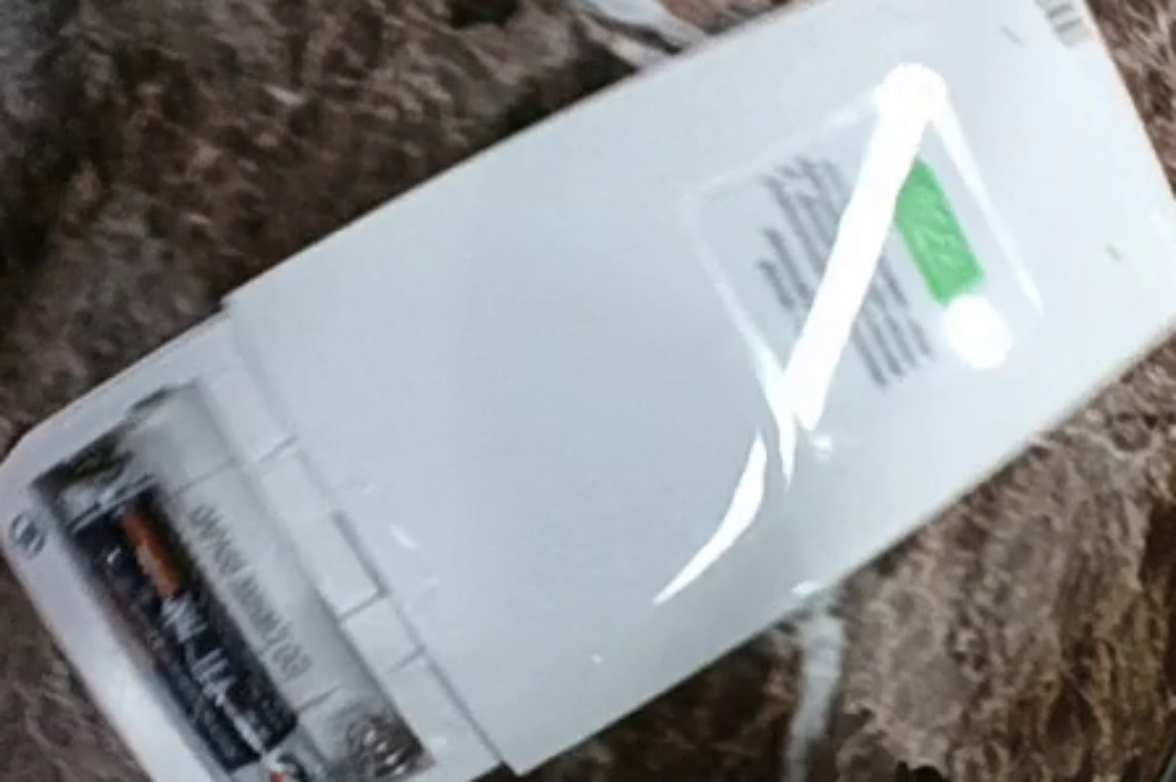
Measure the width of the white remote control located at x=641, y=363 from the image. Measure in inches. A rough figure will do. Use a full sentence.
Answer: Measured across, the white remote control located at x=641, y=363 comes to 2 inches.
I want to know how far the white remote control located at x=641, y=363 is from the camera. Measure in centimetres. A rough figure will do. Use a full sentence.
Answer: From where the picture was taken, the white remote control located at x=641, y=363 is about 9 centimetres away.
